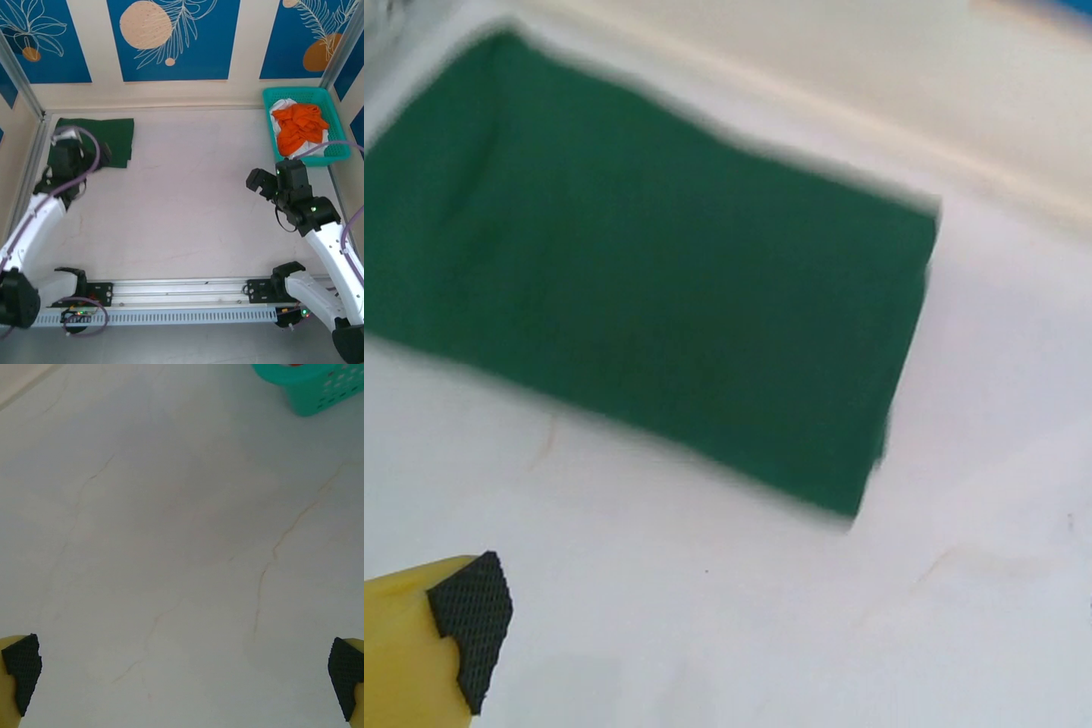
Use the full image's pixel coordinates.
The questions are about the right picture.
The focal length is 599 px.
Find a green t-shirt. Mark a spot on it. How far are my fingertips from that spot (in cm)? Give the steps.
Where the fingertips would meet: pixel (798, 585), depth ≈ 9.4 cm
Green t-shirt: pixel (638, 311), depth ≈ 33.3 cm
Forward = object depth − fingertip depth = 33.3 − 9.4 = 23.9 cm
Right of the fingertips ≈ -8.5 cm
Down from the fingertips ≈ -6.4 cm
Distance = √(forward² + right² + down²) = √(23.9² + (-8.5)² + (-6.4)²) = 26.2 cm
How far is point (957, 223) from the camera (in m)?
0.464
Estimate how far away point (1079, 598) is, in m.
0.343
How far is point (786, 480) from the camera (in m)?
0.316
